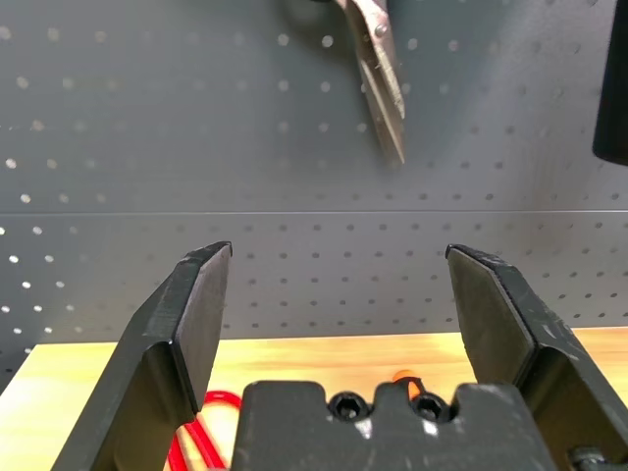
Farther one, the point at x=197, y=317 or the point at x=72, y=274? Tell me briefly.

I'd go with the point at x=72, y=274.

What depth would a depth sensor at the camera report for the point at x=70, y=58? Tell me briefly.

It's roughly 20.7 cm from the lens.

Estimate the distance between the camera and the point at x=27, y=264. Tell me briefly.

Estimated at 27.0 cm.

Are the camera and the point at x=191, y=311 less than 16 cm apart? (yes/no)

yes

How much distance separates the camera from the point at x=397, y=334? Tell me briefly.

The camera is 32.9 cm from the point at x=397, y=334.

